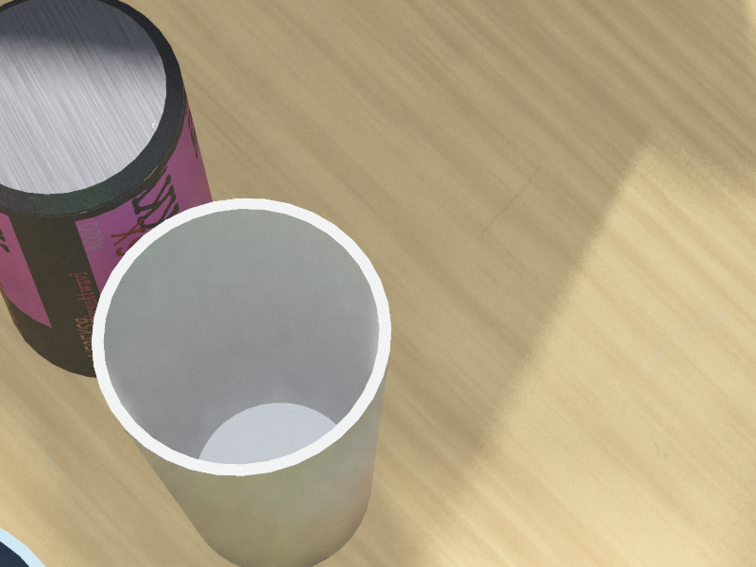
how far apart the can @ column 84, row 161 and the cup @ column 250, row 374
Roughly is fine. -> 0.11 metres.
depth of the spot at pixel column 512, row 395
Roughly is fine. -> 0.90 metres.
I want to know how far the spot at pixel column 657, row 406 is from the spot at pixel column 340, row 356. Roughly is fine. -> 0.10 metres.
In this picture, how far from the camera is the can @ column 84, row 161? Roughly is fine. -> 0.80 metres.
